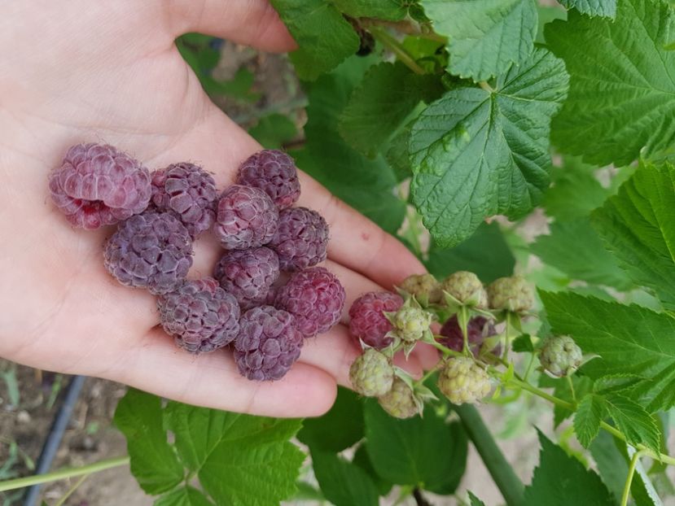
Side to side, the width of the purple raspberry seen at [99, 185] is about 21 mm.
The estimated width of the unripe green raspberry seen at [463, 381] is 12 mm.
